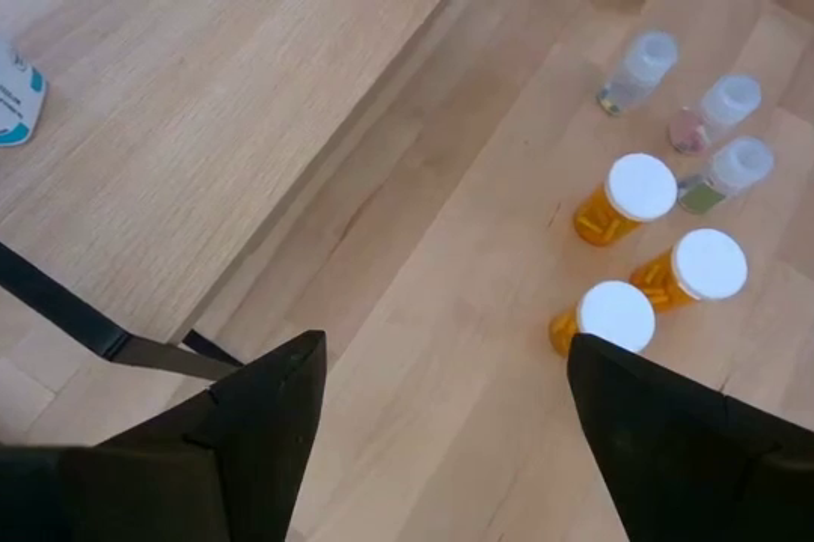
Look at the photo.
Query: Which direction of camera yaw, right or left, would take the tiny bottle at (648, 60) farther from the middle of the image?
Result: left
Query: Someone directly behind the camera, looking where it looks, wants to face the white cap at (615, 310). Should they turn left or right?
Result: right
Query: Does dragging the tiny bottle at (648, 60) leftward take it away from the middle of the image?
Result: no
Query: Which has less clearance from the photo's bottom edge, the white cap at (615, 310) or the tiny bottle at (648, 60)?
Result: the white cap
